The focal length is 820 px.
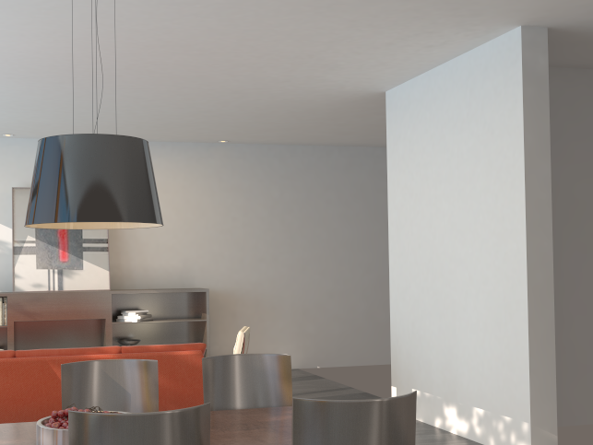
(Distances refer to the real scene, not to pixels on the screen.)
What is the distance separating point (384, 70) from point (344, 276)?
192 inches

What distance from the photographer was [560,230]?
24.2 ft

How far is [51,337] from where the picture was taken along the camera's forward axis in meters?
9.71

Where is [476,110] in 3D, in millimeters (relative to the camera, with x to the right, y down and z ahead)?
(1421, -891, 6671)

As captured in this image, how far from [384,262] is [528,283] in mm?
5945

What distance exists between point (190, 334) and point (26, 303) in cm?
225

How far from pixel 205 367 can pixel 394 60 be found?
150 inches

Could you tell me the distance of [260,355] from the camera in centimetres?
429

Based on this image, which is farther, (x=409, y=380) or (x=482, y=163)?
(x=409, y=380)

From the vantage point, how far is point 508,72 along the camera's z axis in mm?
6259

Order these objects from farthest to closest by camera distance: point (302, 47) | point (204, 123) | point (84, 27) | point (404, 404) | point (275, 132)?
point (275, 132), point (204, 123), point (302, 47), point (84, 27), point (404, 404)

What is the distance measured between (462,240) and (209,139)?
493 centimetres

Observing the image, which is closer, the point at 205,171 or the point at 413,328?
the point at 413,328

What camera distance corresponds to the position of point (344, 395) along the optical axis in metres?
9.01

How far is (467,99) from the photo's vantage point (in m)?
6.80

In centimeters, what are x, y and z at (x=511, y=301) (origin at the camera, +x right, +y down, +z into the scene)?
(159, 59, 619)

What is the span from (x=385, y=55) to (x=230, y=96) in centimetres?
196

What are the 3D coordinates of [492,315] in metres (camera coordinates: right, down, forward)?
(1.50, 0.72, 6.44)

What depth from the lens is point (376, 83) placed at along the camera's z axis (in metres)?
7.85

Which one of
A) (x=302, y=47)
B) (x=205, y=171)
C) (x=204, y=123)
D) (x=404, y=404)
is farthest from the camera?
(x=205, y=171)

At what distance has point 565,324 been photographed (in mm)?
7336

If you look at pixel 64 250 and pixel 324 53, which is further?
pixel 64 250

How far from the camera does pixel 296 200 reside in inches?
455
